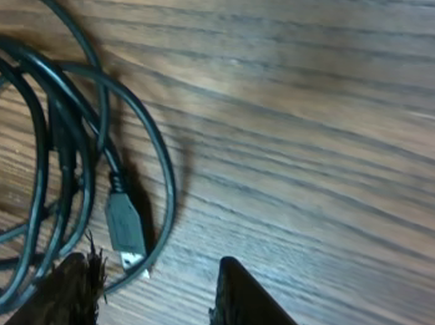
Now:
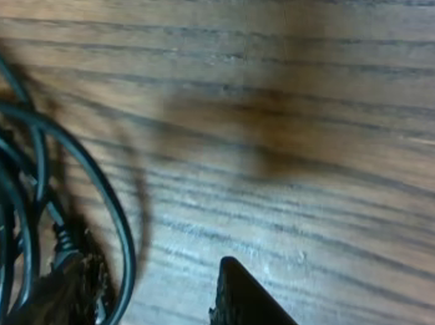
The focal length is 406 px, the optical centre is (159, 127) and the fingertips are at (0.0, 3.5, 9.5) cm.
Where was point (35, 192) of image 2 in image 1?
[96, 140]
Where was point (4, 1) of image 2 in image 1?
out of view
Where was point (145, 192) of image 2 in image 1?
[189, 149]
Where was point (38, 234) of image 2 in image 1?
[95, 176]
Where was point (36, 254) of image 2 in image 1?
[93, 193]
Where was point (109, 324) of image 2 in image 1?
[146, 261]
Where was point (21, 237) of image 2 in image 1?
[82, 176]
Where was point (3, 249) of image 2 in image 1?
[65, 186]
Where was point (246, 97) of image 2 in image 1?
[280, 73]
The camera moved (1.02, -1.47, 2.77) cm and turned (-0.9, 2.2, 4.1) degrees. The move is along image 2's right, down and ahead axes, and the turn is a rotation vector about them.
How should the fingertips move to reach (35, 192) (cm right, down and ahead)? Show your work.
Match in image 1: (96, 140)
Lens distortion: small
Corrected for the turn = (96, 140) rotated by (0.9, -2.2, -4.1) degrees = (81, 139)
Parallax in y = 139 - 192 = -53 px
Pixels from centre = 139 - 127 = 12 px
Depth = (focal length * move down - pixels from centre * move ahead) / parallax = (406 * (-1.47) - 12 * 2.77) / (-53) = (-596.82 - 33.24) / (-53) = -630.06 / (-53) = 11.9 cm
Right of the camera = (x - centre x) * depth / focal length = (35 - 159) * 11.9 / 406 = -3.6 cm
Down from the camera = (y - centre y) * depth / focal length = (192 - 127) * 11.9 / 406 = 1.9 cm
Offset = (right, down, depth) - fingertips = (-3.6, 1.9, 11.9) - (0.0, 3.5, 9.5) = (-3.6, -1.6, 2.4) cm
Between the fingers? no
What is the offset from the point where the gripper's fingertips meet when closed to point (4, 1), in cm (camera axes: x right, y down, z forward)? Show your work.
Match in image 1: out of view, so can't triangulate
Depth by eye: about 11.7 cm
Right of the camera = (x - centre x) * depth / focal length = (4 - 159) * 11.7 / 406 = -4.5 cm
Down from the camera = (y - centre y) * depth / focal length = (1 - 127) * 11.7 / 406 = -3.6 cm
Offset = (right, down, depth) - fingertips = (-4.5, -3.6, 11.7) - (0.0, 3.5, 9.5) = (-4.5, -7.1, 2.2) cm
Between the fingers? no
